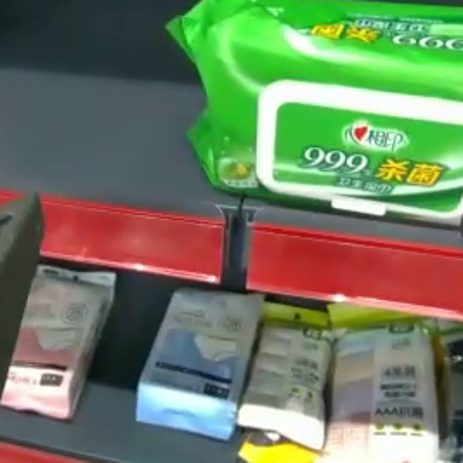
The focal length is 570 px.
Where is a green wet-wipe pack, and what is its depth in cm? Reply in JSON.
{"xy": [394, 106], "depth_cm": 26.4}
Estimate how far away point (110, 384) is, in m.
0.709
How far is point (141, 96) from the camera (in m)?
0.435
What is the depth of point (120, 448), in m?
0.652
